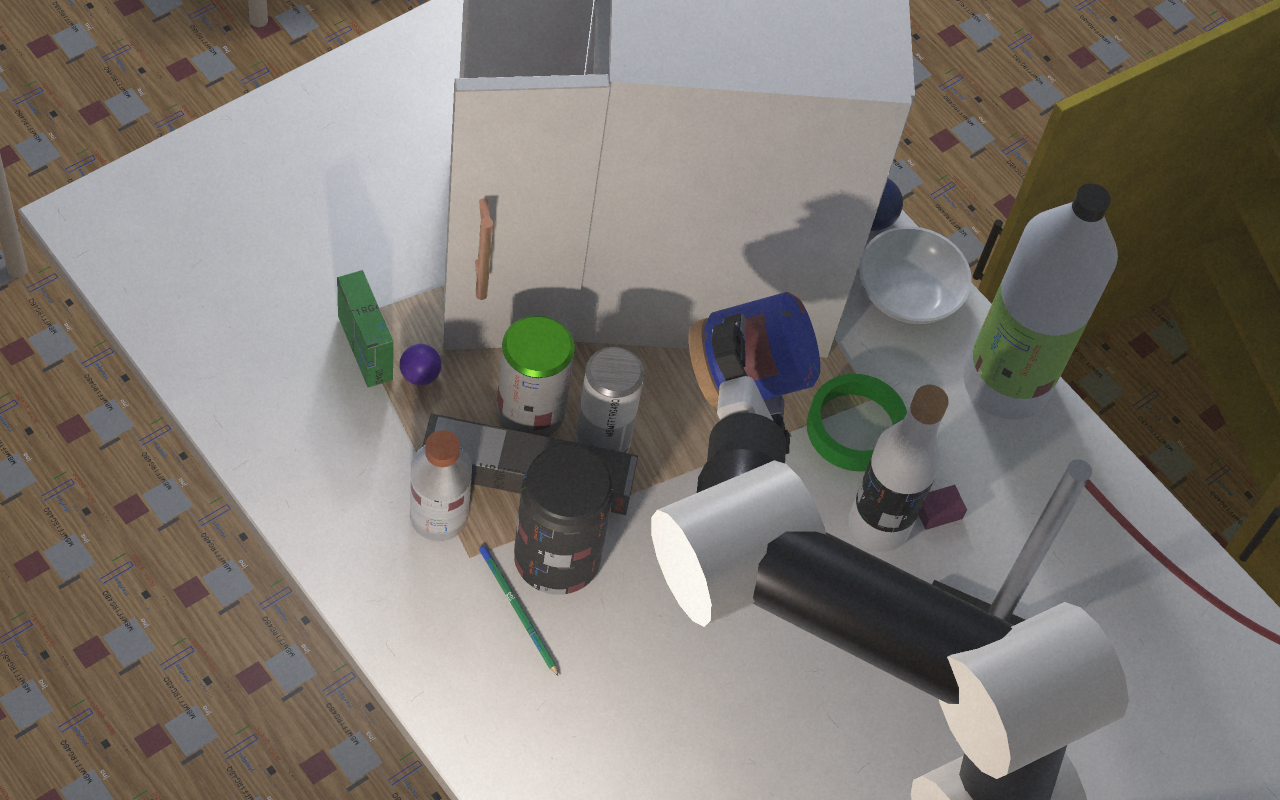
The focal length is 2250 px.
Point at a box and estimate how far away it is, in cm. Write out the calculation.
Location: (365, 328)
Opposite edges: (343, 275), (387, 381)
Size in pixels = √((387 - 343)² + (381 - 275)²) = 115 px
Actual size ≈ 10.8 cm
Distance = focal length · actual size / size in pixels = 2250 · 10.8 / 115 = 211.3 cm
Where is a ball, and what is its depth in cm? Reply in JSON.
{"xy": [420, 364], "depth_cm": 211.5}
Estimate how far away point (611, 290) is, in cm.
211.0
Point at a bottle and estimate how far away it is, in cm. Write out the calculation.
Location: (440, 487)
Opposite edges: (411, 484), (470, 486)
Size in pixels = √((470 - 411)² + (486 - 484)²) = 59 px
Actual size ≈ 5.2 cm
Distance = focal length · actual size / size in pixels = 2250 · 5.2 / 59 = 198.3 cm
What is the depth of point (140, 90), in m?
3.43
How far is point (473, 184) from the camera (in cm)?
193.6
